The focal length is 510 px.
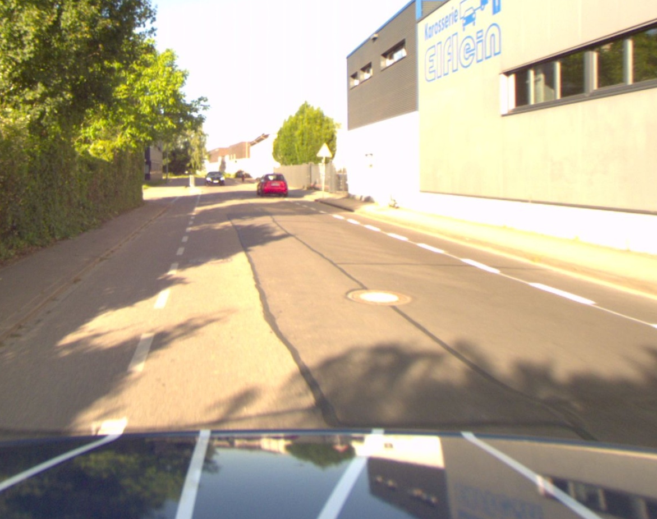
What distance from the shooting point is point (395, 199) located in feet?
76.3

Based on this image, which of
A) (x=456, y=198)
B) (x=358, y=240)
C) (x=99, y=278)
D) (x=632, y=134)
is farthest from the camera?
(x=456, y=198)

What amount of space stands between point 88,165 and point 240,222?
5.60 m

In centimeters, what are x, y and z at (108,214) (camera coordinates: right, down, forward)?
(-786, -147, 1697)

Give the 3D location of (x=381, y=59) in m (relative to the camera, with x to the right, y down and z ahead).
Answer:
(2.34, -9.31, 23.97)

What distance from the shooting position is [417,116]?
2038cm

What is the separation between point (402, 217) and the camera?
2156 cm

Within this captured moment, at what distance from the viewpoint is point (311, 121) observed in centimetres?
4466

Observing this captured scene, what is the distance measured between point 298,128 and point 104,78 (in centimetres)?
3785

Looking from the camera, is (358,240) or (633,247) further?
(358,240)

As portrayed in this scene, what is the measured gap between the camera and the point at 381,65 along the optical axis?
23.9 m

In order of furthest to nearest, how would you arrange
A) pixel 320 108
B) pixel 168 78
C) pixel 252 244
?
1. pixel 320 108
2. pixel 168 78
3. pixel 252 244

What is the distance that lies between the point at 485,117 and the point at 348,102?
49.8ft

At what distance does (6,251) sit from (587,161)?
39.4 feet

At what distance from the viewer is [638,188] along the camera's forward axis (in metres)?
11.1

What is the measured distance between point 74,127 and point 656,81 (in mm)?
21798

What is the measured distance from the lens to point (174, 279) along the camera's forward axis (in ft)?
26.5

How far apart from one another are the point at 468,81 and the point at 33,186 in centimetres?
1319

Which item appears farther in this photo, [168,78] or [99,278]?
[168,78]

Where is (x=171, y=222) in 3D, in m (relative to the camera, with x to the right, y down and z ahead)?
(-5.53, -1.22, 17.17)

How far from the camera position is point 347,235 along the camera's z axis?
1468cm

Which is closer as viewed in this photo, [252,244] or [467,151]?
[252,244]

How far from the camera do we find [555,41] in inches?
500
